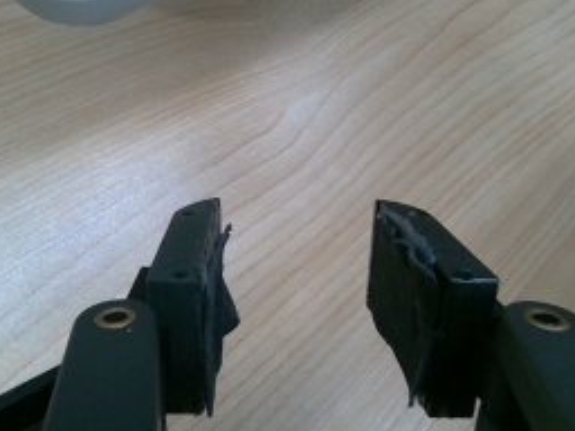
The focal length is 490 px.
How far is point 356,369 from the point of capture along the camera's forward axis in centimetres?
16.9

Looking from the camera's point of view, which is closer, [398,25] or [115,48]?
[115,48]

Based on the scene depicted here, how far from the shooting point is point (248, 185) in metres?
0.177

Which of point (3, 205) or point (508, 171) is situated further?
point (508, 171)

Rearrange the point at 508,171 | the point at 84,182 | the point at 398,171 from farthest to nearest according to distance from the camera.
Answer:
the point at 508,171 → the point at 398,171 → the point at 84,182

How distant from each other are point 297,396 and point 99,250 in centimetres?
7.9

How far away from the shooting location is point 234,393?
0.489 feet

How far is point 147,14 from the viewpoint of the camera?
0.184 m

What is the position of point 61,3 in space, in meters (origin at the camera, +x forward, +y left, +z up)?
(0.161, 0.077, 0.072)

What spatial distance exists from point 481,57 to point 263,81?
126 millimetres

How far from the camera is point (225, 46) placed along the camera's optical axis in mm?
194

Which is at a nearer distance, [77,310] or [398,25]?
[77,310]

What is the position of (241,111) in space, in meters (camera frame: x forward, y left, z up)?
(0.186, 0.018, 0.040)

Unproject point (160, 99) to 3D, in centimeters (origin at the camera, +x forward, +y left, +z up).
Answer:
(17.4, 4.6, 4.2)

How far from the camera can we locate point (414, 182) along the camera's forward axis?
20.9 centimetres

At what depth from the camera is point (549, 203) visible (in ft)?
0.784

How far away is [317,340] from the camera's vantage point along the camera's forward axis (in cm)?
16.7

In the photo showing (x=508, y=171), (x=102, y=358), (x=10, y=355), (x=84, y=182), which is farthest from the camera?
(x=508, y=171)

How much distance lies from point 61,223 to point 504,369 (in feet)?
0.416

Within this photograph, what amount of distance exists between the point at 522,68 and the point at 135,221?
0.219m

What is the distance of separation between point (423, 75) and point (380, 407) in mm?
151

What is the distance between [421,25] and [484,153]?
0.070 m

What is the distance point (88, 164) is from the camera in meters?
0.155
